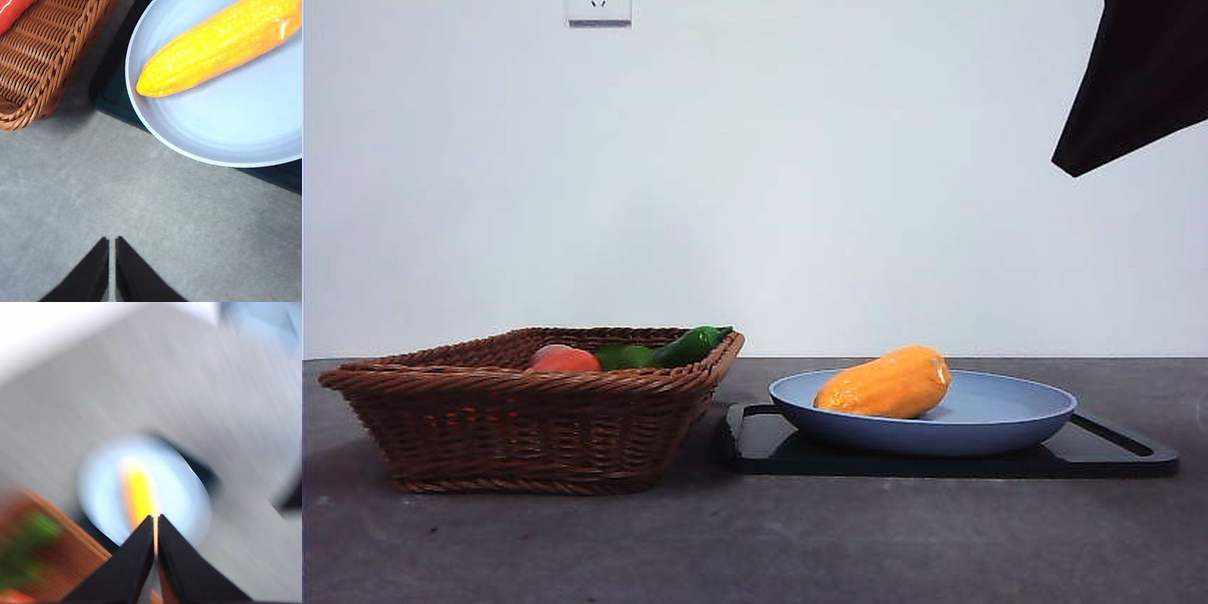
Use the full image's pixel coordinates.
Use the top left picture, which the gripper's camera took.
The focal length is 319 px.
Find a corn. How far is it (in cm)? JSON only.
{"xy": [221, 45], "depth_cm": 24.2}
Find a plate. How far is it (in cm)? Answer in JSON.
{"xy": [232, 120], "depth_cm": 26.4}
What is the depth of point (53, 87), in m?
0.273
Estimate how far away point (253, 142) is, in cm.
25.2
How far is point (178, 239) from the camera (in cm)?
25.8
